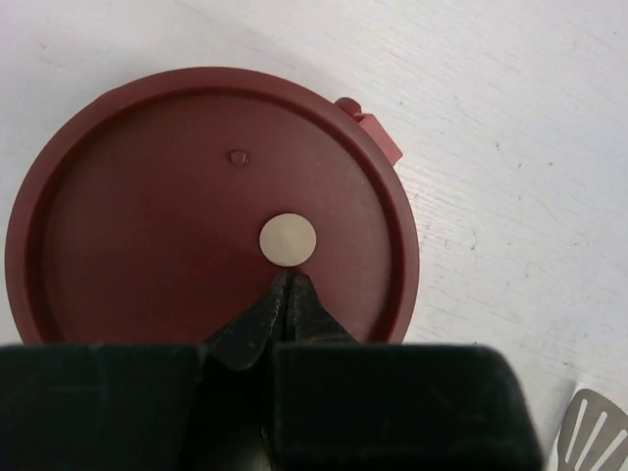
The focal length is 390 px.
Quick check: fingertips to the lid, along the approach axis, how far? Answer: Approximately 0.4 inches.
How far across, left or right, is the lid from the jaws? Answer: Roughly 2.0 inches left for the lid.
